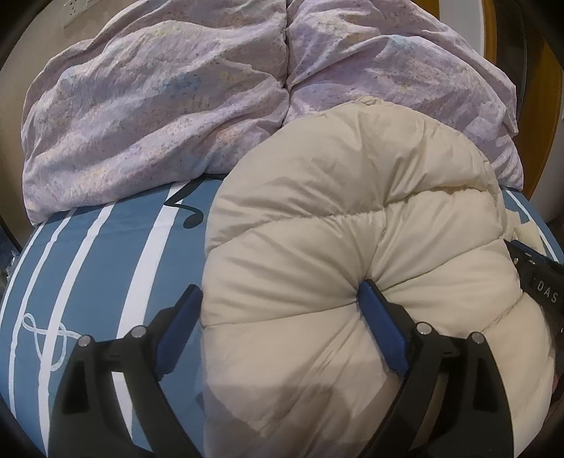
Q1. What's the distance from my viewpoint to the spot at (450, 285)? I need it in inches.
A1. 3.2 inches or so.

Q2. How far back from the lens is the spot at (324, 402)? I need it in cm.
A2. Looks like 7.0 centimetres.

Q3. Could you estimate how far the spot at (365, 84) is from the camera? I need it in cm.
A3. 22.3 centimetres from the camera.

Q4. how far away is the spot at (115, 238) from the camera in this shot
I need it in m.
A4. The camera is 0.218 metres from the spot at (115, 238).

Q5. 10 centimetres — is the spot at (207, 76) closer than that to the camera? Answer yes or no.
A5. No

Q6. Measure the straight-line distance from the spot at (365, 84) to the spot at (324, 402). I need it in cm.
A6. My estimate is 32.2 centimetres.

